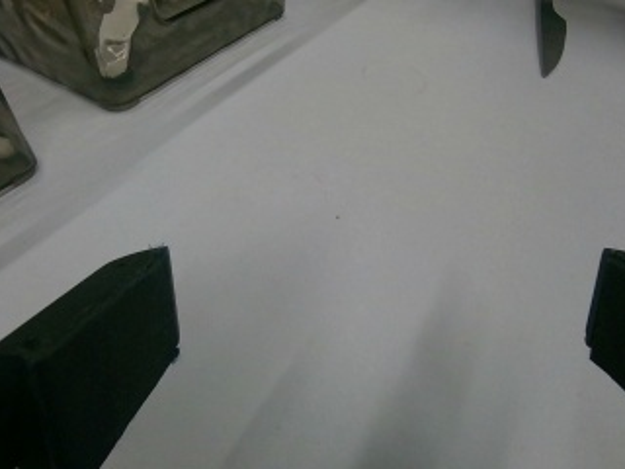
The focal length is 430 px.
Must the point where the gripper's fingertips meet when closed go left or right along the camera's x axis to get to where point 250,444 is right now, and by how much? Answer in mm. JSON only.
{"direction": "left", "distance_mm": 36}

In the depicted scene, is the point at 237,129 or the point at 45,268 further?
the point at 237,129

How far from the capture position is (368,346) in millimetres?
147

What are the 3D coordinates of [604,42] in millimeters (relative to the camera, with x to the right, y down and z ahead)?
(234, -154, 320)

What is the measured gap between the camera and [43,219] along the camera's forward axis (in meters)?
0.17

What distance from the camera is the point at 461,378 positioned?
5.58 inches

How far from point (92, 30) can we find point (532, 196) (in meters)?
0.21

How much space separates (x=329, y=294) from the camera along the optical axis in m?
0.16

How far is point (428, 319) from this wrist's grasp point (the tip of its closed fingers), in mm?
55

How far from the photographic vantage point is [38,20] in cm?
20.1

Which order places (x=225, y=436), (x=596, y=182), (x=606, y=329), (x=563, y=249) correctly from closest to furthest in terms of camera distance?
(x=606, y=329), (x=225, y=436), (x=563, y=249), (x=596, y=182)

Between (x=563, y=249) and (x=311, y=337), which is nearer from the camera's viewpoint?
(x=311, y=337)

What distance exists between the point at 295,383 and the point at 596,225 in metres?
0.16

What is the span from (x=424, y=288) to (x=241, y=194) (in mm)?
88

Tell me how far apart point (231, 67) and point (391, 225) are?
0.14 m

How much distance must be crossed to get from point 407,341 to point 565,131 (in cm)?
17.6

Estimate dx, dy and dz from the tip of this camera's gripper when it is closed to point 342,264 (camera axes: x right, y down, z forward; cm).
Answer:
(-0.6, 0.4, 5.7)

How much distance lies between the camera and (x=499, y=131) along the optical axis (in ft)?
0.77

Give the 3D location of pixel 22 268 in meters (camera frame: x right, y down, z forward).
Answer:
(-0.103, 0.012, 0.159)

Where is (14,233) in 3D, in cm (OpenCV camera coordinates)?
(-11.3, 0.0, 16.9)

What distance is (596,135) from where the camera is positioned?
0.785 ft

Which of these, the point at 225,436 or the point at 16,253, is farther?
the point at 16,253

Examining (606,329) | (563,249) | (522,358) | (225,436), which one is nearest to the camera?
(606,329)

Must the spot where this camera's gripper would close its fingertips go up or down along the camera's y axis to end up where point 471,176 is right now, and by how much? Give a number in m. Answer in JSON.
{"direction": "up", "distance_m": 0.037}

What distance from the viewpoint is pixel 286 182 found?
196 millimetres

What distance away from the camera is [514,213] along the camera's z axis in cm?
19.3

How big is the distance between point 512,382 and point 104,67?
21.8cm
